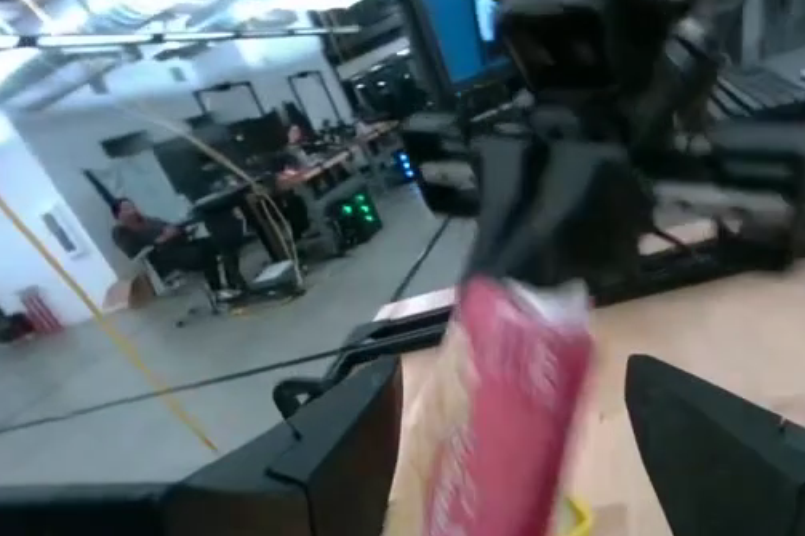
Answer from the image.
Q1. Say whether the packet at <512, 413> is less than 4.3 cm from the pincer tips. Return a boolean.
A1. true

